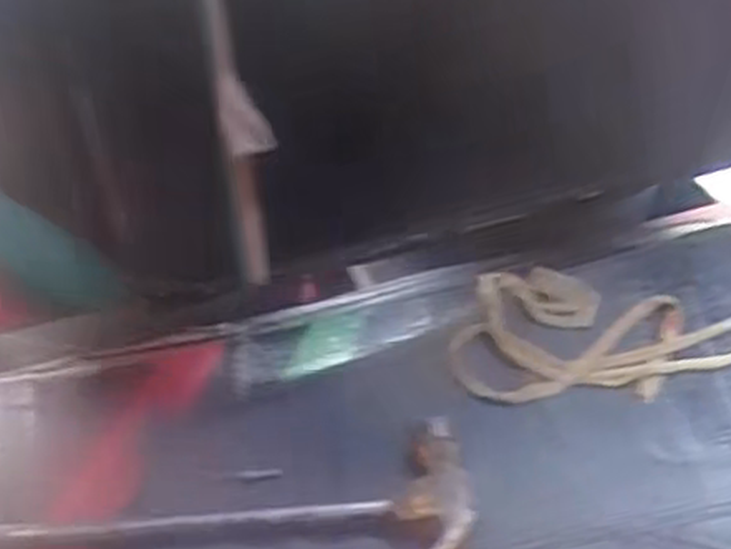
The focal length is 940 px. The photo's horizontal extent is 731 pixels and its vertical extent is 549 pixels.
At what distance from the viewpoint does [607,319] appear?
2.378 ft

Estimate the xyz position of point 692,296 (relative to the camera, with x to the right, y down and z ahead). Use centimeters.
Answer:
(25.3, 1.8, 72.6)

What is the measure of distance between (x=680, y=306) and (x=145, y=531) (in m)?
0.428

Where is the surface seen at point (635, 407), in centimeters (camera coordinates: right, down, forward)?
(20.1, 10.0, 69.3)

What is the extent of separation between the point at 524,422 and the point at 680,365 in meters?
0.133

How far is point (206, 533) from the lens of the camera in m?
0.593

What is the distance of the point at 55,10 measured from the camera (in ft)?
1.726

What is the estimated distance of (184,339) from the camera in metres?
0.751

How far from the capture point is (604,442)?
667mm

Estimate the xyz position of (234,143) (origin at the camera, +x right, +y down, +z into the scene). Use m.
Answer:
(-0.078, -0.076, 0.569)

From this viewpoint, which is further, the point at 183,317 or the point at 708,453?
the point at 183,317

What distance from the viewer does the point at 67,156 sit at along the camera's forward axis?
1.862ft

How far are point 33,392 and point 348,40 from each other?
1.131 feet

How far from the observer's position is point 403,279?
79.4 centimetres

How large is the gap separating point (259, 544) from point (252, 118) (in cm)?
26.3

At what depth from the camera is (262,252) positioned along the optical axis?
0.659 m

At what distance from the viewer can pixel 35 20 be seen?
0.533 metres

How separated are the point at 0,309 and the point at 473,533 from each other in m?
0.338

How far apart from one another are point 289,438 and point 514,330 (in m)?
0.190
